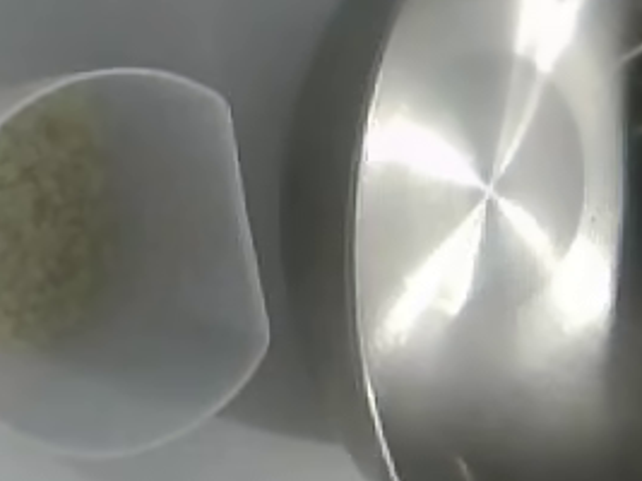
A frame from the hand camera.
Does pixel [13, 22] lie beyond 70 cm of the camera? no
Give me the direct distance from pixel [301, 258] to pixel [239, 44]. 6.4 cm
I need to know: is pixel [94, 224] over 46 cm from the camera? no
